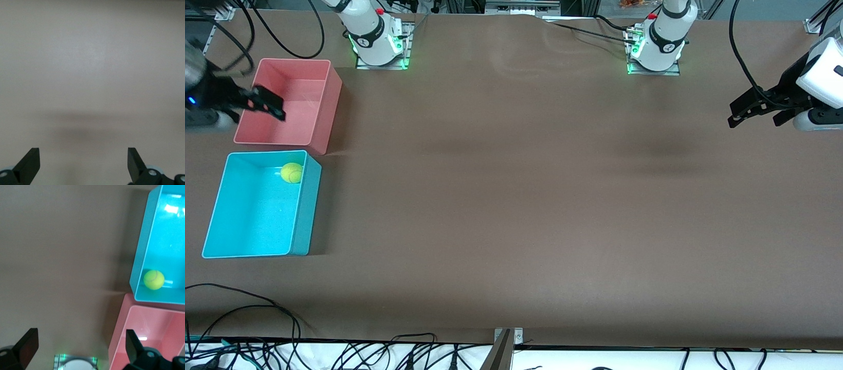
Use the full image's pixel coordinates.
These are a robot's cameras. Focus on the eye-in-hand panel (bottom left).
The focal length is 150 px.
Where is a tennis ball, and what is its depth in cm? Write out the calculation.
Location: (154, 279)
Opposite edges: (143, 280), (164, 280)
Size in pixels = 164 − 143 = 21 px
Physical size ≈ 6.4 cm
Depth = focal length × physical size ÷ size in pixels = 150 × 6.4 ÷ 21 = 45.7 cm
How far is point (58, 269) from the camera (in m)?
0.50
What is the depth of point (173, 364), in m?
0.10
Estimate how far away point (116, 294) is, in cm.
53.8
